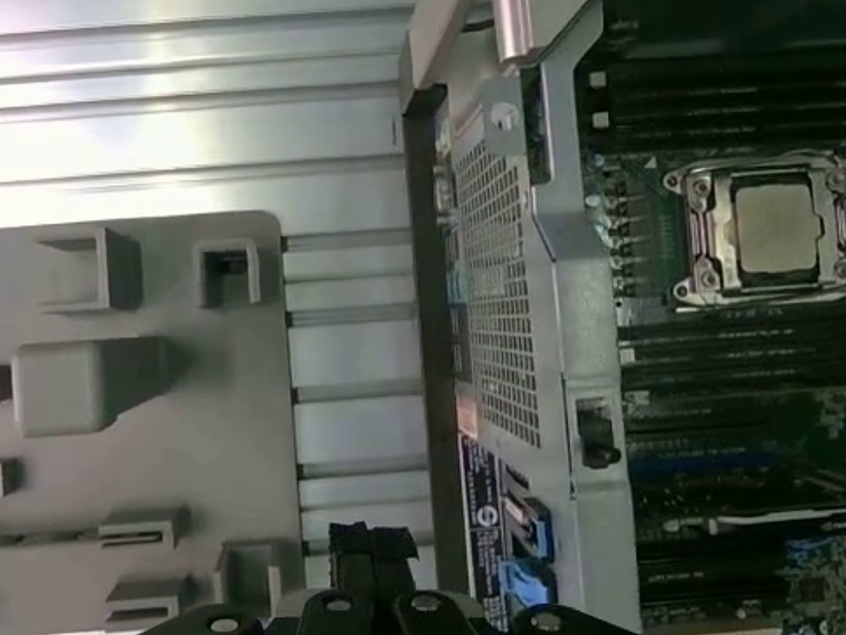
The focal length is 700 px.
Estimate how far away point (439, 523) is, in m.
0.343
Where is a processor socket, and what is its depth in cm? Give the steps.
Location: (769, 224)
Endpoints: (760, 157), (772, 300)
Apparent size = √((772 - 760)² + (300 - 157)²) = 144 px
Actual size ≈ 7.3 cm
Distance from the camera = focal length × actual size / apparent size = 700 × 7.3 / 144 = 35.5 cm
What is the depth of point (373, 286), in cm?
36.4
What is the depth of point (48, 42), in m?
0.367
